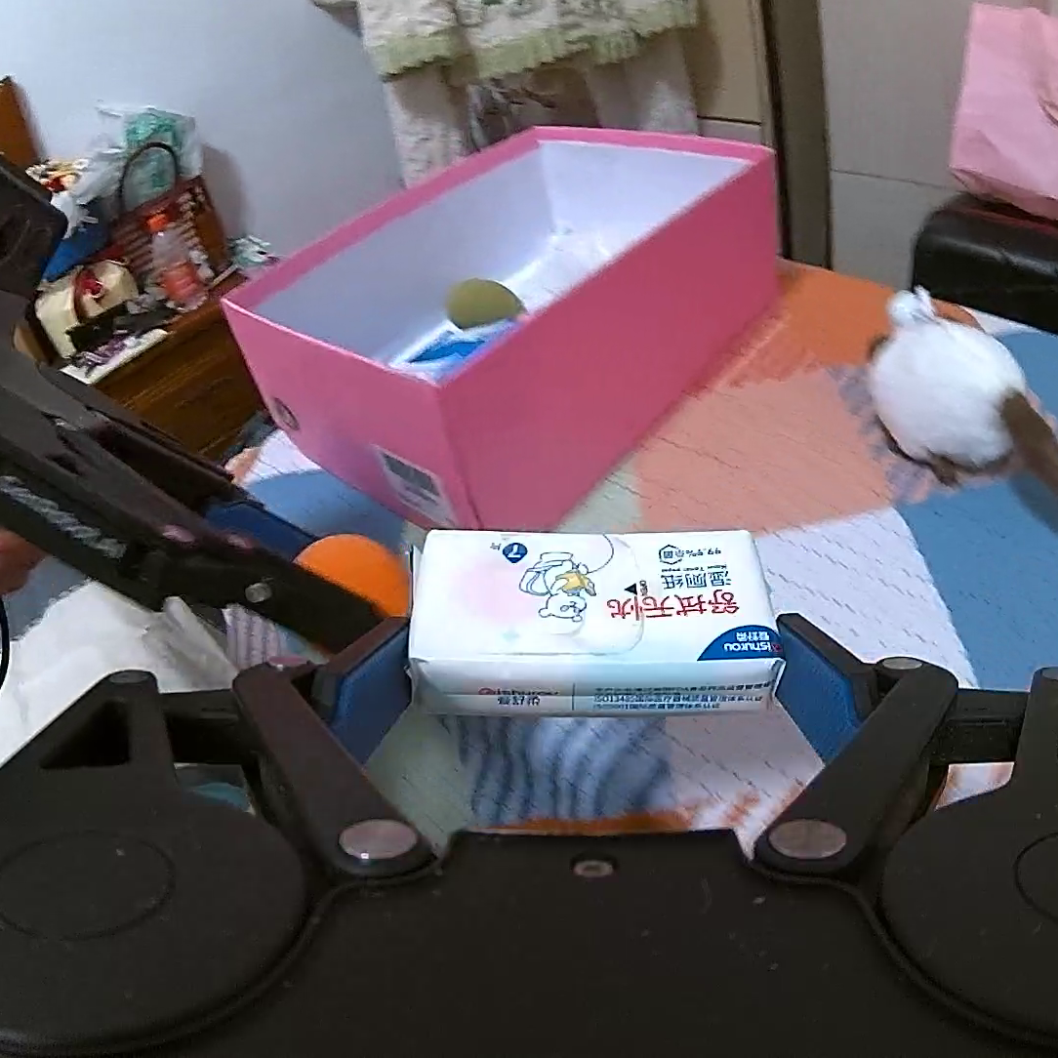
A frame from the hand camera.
Considering only the image's vertical axis, the way the pink box near (603, 367) lies from the tissue pack near (592, 620) is up.
the tissue pack near (592, 620) is the destination; in depth from the camera, the pink box near (603, 367) goes closer
